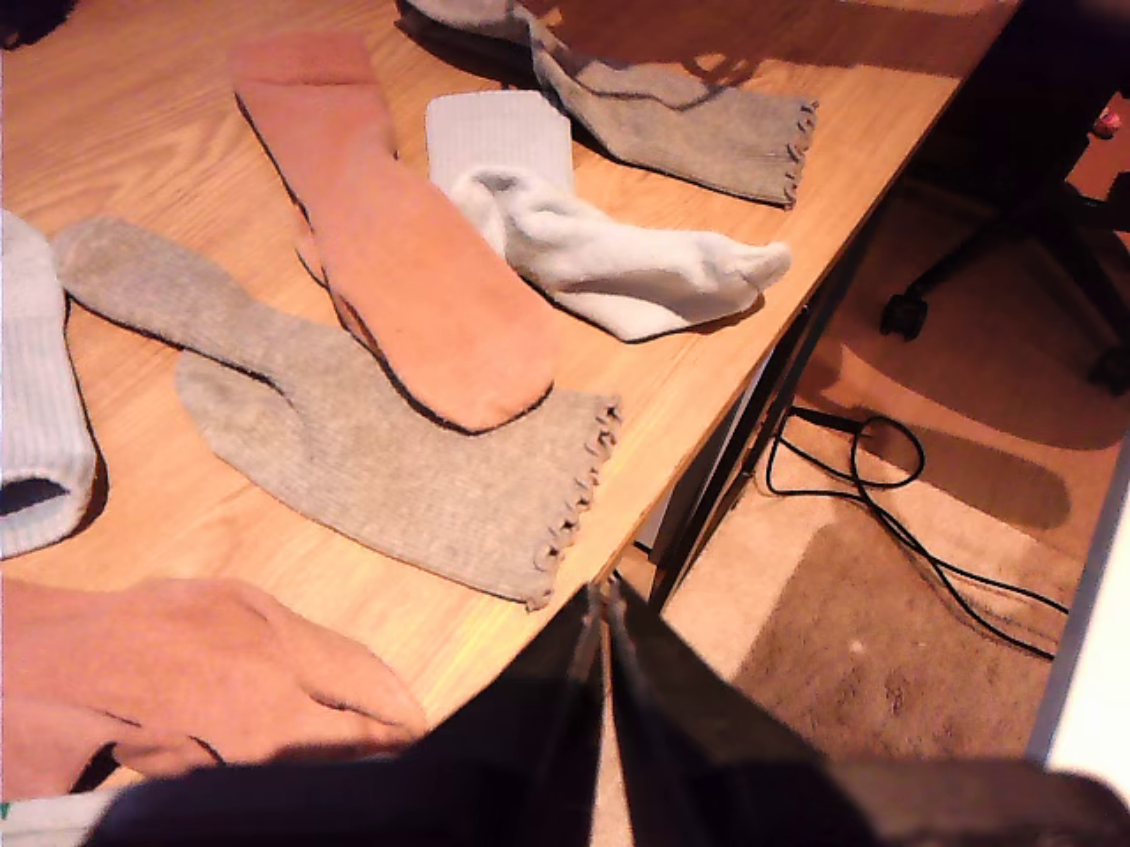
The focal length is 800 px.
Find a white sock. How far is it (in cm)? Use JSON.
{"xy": [641, 281], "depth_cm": 31.4}
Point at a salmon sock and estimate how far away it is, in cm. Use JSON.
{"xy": [426, 295], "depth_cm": 30.3}
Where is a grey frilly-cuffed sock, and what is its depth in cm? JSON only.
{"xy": [288, 397], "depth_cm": 29.2}
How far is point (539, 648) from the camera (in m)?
0.105
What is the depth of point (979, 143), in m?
1.512
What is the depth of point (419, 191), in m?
0.322
